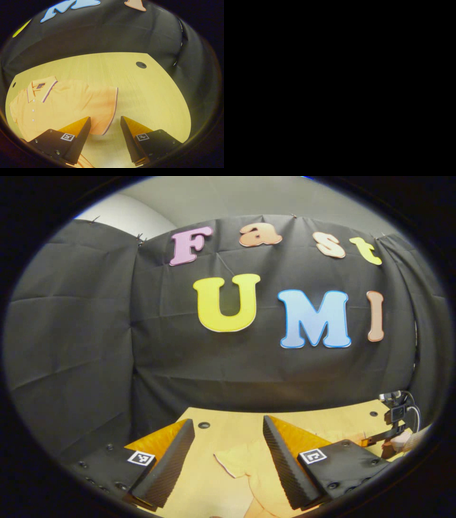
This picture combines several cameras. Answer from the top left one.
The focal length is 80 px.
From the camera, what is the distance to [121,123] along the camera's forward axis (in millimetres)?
137

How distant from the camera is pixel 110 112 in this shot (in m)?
0.187

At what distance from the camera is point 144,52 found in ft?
1.518

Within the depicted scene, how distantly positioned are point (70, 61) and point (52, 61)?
0.155 m

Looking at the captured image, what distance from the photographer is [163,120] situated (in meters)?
0.169

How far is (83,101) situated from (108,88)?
3.67 inches

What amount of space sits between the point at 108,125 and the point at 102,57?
363mm

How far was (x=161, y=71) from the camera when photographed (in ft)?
1.125

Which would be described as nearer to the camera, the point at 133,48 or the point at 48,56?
the point at 48,56

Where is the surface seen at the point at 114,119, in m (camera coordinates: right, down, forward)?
(0.007, 0.106, 0.173)

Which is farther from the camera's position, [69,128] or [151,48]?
[151,48]

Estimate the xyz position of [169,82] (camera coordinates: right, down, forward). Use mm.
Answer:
(288, -11, 289)

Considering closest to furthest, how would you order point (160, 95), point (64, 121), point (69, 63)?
1. point (64, 121)
2. point (160, 95)
3. point (69, 63)

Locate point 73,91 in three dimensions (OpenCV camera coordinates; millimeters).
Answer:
(-128, 27, 225)

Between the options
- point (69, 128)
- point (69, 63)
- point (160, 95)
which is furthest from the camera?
point (69, 63)

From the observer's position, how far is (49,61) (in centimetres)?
34.3

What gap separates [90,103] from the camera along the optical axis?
20.0 centimetres

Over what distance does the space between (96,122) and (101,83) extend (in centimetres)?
14.7

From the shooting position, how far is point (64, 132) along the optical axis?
0.210 feet

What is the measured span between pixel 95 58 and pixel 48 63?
0.330 meters

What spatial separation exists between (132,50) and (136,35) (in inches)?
5.11

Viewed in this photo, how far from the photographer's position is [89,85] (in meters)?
0.249

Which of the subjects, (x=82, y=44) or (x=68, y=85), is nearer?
(x=68, y=85)
